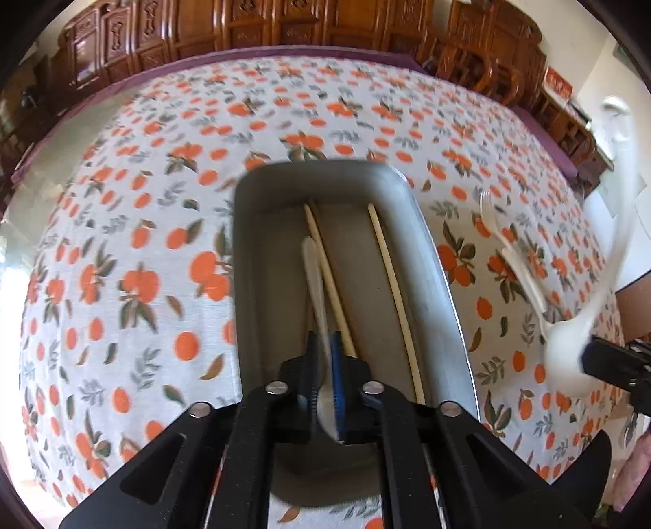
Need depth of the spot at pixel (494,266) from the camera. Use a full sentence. The distance between the lens and the spot at pixel (494,266) is 21.5 cm.
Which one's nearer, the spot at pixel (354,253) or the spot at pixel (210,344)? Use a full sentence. Looking at the spot at pixel (354,253) and the spot at pixel (210,344), what sits nearer the lens is the spot at pixel (210,344).
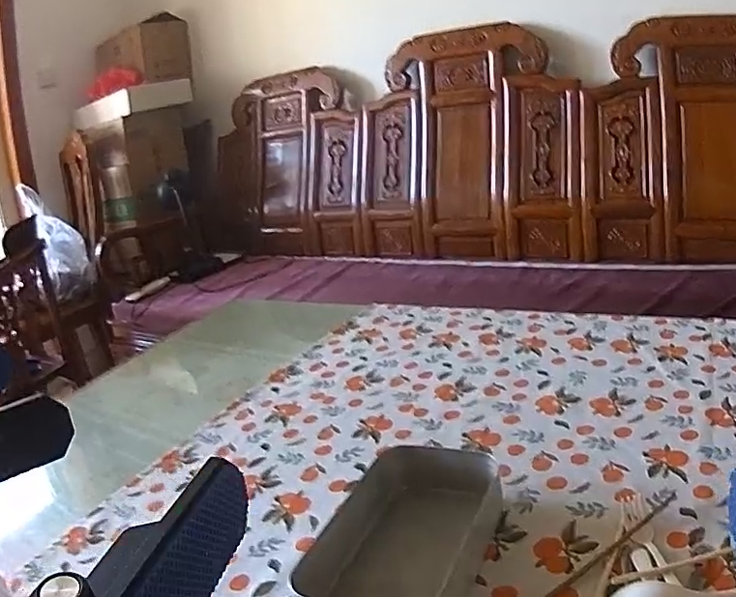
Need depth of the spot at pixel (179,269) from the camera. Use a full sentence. The distance between the lens and the spot at pixel (179,269) is 212.1 cm.
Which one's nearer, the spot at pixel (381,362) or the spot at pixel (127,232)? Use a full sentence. Looking at the spot at pixel (381,362) and the spot at pixel (127,232), what sits nearer the lens is the spot at pixel (381,362).
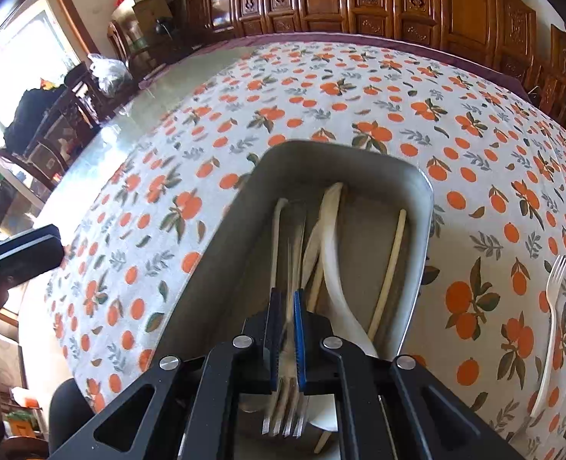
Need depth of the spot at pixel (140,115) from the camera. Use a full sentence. The distance between the lens and the spot at pixel (140,115) is 45.2 cm.
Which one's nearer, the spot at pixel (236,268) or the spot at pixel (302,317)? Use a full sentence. Looking at the spot at pixel (236,268) and the spot at pixel (302,317), what sits nearer the lens is the spot at pixel (302,317).
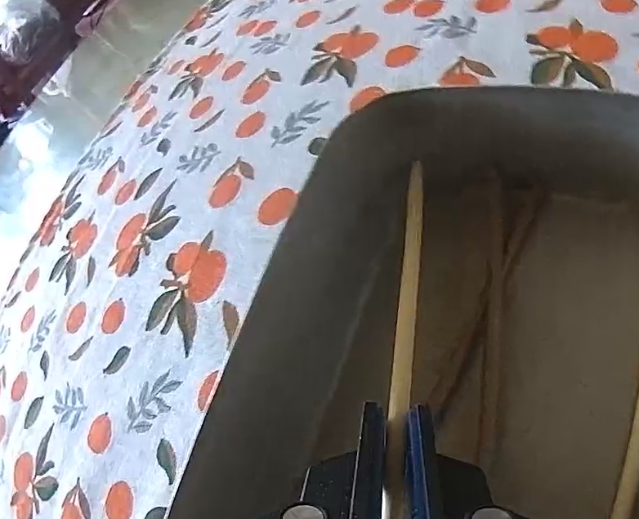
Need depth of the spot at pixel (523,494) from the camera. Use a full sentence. The distance between the lens and the spot at pixel (523,494) is 13.0 cm.
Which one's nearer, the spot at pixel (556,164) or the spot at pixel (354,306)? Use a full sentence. Looking at the spot at pixel (556,164) and the spot at pixel (354,306), what sits nearer the lens is the spot at pixel (556,164).
